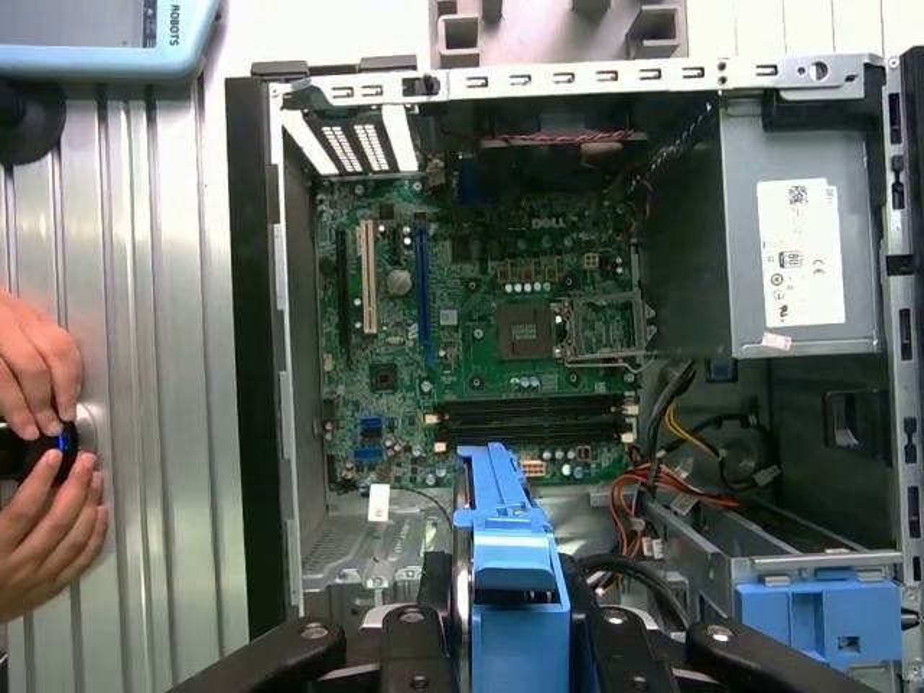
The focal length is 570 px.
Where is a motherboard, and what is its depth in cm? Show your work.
Pixel: (480, 325)
Endpoints: (324, 337), (646, 327)
Size in pixels = √((646 - 324)² + (337 - 327)²) = 322 px
Physical size ≈ 24.2 cm
Depth = focal length · physical size / size in pixels = 570 · 24.2 / 322 = 42.8 cm
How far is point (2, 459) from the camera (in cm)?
41.2
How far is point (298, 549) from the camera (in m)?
0.292
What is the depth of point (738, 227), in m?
0.302
